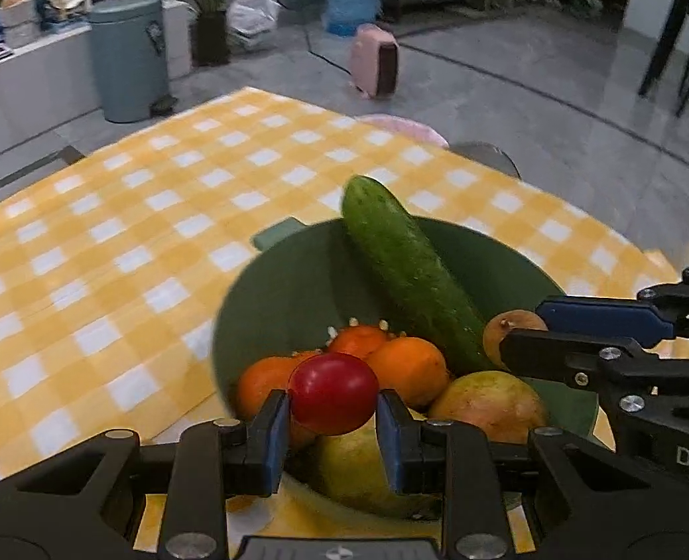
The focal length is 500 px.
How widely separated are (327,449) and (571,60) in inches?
113.31

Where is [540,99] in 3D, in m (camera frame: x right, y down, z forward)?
(0.815, -0.754, 1.849)

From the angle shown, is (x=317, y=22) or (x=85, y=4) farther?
(x=317, y=22)

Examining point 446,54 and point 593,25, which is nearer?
point 446,54

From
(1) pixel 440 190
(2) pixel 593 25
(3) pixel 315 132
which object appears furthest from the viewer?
(2) pixel 593 25

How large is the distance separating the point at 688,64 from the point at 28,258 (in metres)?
2.88

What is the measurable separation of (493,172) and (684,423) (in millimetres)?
453

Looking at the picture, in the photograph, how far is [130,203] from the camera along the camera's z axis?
0.44 metres

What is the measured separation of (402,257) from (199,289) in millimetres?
170

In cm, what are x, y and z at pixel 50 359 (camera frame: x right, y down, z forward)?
(-20.8, 5.6, 30.2)

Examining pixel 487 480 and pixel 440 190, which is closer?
pixel 487 480

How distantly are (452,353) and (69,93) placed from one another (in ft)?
5.50

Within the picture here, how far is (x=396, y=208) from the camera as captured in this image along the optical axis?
275 millimetres

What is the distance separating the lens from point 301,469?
0.791 feet

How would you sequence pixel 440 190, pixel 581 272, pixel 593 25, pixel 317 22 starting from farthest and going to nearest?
1. pixel 593 25
2. pixel 317 22
3. pixel 440 190
4. pixel 581 272

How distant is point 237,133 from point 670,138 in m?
2.03

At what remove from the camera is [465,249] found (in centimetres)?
30.8

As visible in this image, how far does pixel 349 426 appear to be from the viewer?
5.81 inches

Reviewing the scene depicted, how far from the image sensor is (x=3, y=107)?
4.122 ft

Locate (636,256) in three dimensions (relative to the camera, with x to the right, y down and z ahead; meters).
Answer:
(0.289, -0.024, 0.429)

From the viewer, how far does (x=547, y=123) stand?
1.66 metres

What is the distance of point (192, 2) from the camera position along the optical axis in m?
1.79

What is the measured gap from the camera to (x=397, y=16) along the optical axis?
2508 mm
